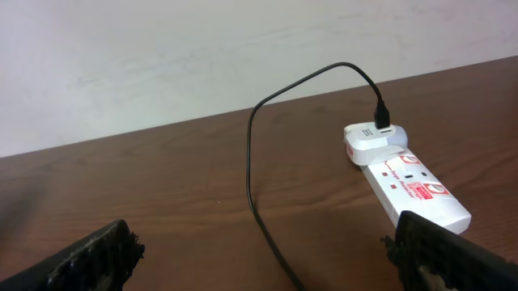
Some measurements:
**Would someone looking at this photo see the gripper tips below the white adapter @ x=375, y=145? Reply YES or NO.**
YES

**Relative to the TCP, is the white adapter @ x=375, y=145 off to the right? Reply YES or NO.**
YES

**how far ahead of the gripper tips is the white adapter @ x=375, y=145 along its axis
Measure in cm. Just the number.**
21.6

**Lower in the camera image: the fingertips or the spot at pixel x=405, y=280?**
the spot at pixel x=405, y=280

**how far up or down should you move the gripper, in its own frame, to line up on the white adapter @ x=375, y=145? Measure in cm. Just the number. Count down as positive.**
6.1

